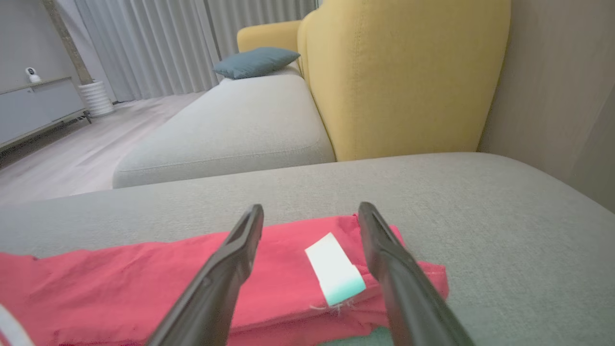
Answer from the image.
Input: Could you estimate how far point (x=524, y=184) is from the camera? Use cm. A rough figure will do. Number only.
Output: 30
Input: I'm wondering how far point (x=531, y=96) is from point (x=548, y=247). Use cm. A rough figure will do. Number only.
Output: 34
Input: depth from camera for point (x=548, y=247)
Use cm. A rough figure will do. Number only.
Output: 21
